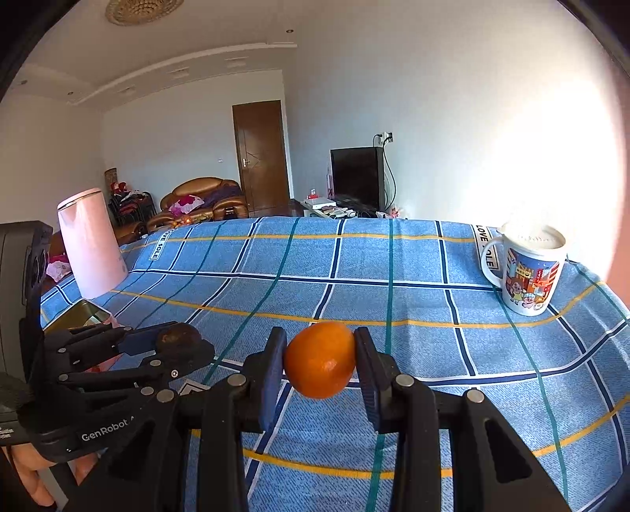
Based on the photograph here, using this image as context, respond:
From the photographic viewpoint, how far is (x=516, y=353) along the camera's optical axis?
170 mm

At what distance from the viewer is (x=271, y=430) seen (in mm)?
147

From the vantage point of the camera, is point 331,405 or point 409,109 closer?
point 331,405

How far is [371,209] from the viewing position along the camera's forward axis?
1.607 m

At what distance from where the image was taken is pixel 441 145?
1060 mm

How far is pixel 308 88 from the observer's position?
2483 mm

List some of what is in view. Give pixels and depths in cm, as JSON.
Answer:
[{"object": "orange", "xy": [320, 358], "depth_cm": 9.9}]

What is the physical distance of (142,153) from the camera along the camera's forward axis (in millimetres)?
3035

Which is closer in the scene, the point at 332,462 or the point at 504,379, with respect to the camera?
the point at 332,462

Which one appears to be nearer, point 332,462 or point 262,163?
point 332,462

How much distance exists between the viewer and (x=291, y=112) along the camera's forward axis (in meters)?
3.402

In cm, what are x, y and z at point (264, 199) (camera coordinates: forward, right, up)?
(431.3, -99.3, 133.5)

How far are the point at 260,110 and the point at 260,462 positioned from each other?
4694 mm

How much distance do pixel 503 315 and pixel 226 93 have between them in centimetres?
469.9

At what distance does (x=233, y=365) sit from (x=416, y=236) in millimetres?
296

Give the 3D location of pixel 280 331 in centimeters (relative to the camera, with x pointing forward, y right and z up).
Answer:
(11.4, -1.8, -2.9)

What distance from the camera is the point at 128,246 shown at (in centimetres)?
51.3

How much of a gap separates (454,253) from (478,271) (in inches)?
1.82
